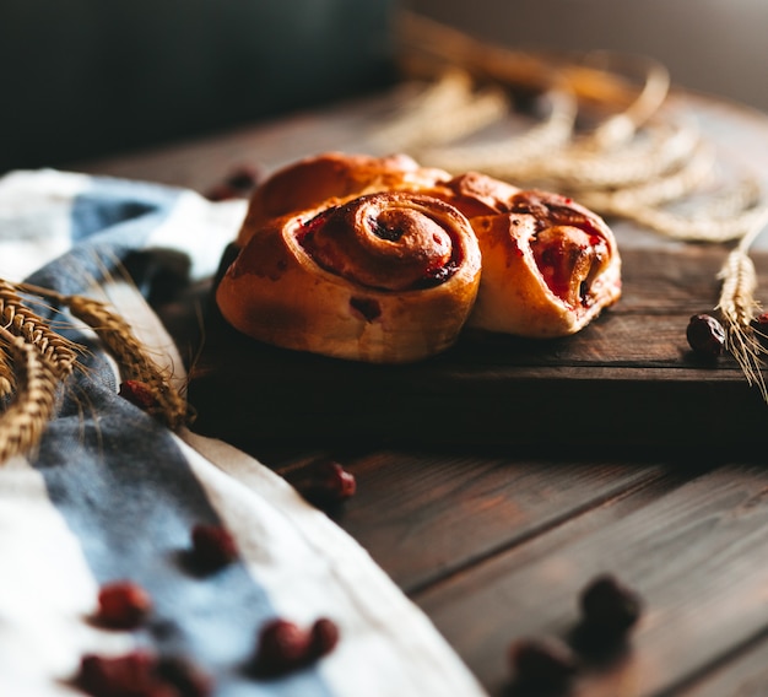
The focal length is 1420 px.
What is the direct line distance between the wheat ear at pixel <129, 356> and the swirl pastry roll at pixel <358, 280>? [mm] Number only. Answer: 85
What is the direct line distance between the dried red berry at pixel <118, 675> and the spot at pixel <162, 260>? [mm] Number only. Answer: 228
What is the direct line distance between the spot at pixel <189, 479> and the spot at pixel <482, 590>? [mm] Number only. Answer: 95
